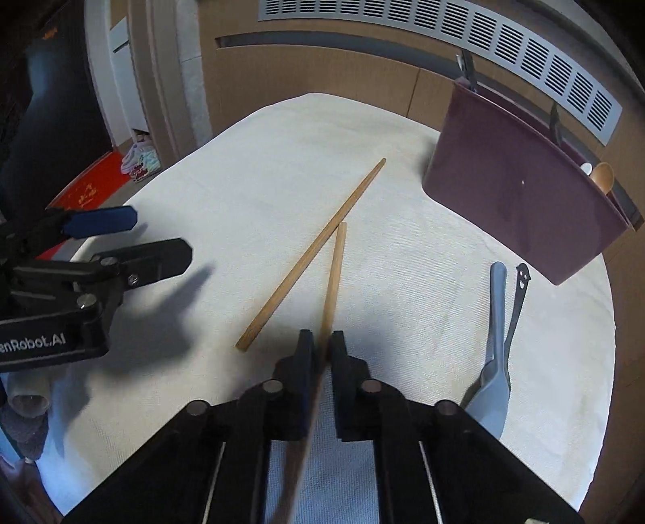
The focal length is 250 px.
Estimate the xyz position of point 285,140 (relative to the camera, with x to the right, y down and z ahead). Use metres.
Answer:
(-0.037, -0.137, 0.229)

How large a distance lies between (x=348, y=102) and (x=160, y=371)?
1.284ft

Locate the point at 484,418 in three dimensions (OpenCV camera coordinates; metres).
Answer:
(0.084, 0.074, 0.090)

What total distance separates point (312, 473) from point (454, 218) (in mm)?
204

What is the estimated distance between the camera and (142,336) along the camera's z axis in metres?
0.115

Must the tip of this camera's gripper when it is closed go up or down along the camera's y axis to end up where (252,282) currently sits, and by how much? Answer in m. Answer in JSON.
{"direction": "up", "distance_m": 0.031}

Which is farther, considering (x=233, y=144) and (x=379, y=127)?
(x=379, y=127)

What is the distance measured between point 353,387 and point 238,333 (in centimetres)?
7.0

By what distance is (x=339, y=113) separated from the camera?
28.0cm

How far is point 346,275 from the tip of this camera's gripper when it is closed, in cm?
4.2

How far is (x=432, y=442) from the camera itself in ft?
0.192

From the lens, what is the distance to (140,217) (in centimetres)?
16.6

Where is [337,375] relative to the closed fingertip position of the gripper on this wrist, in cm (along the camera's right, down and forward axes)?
(0.5, 0.2, -4.1)

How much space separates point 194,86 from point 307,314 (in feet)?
2.068

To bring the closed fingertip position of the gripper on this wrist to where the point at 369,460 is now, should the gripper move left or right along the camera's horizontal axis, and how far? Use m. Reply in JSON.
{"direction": "right", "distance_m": 0.022}

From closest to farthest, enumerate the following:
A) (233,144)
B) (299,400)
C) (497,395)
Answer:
(299,400) → (497,395) → (233,144)

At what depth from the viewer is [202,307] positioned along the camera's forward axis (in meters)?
0.129

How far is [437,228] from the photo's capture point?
0.571 feet

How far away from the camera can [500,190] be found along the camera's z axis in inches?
5.72

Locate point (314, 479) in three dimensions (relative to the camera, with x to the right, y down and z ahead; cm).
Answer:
(-0.3, 9.6, 8.6)

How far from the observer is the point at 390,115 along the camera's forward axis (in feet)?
0.961

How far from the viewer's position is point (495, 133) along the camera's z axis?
0.117 meters

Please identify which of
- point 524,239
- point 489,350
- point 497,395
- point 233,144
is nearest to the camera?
point 497,395

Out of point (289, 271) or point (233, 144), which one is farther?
point (233, 144)

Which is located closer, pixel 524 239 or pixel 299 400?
pixel 299 400

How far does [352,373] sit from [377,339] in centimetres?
4.2
